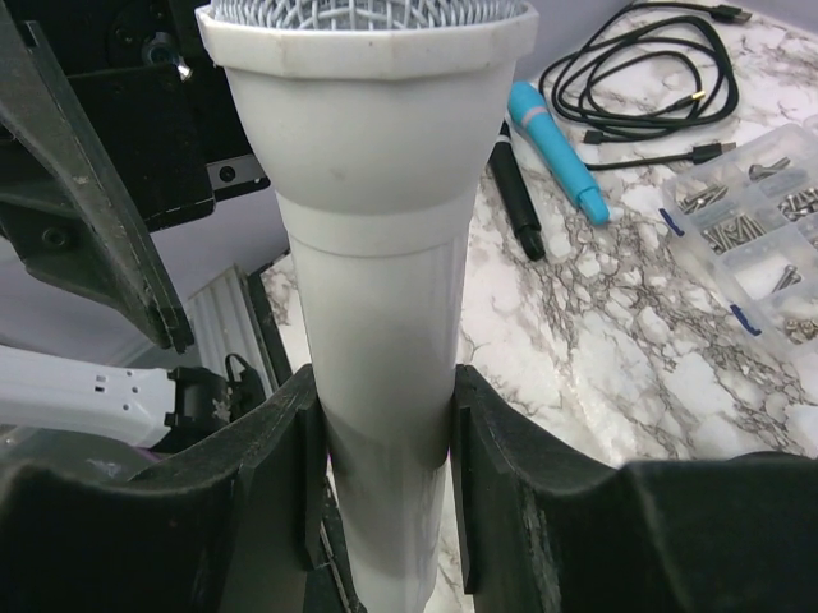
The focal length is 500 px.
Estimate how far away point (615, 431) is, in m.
0.449
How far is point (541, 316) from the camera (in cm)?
52.8
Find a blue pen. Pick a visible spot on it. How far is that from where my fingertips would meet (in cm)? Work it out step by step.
Where the fingertips would meet: at (391, 375), depth ≈ 14.9 cm
Blue pen: at (552, 147), depth ≈ 58.1 cm
Forward = object depth - fingertip depth = 58.1 - 14.9 = 43.2 cm
Right of the fingertips ≈ 16.9 cm
Down from the fingertips ≈ -20.8 cm
Total distance = sqrt(forward^2 + right^2 + down^2) = sqrt(43.2^2 + 16.9^2 + (-20.8)^2) = 50.8 cm
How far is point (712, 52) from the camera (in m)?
0.584
